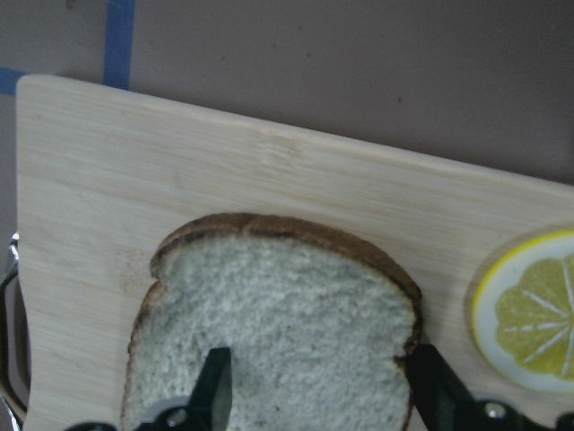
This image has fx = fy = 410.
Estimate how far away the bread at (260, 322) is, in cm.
13.8
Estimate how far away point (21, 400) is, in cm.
20.2
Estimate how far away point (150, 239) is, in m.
0.15
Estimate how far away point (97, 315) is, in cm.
16.3
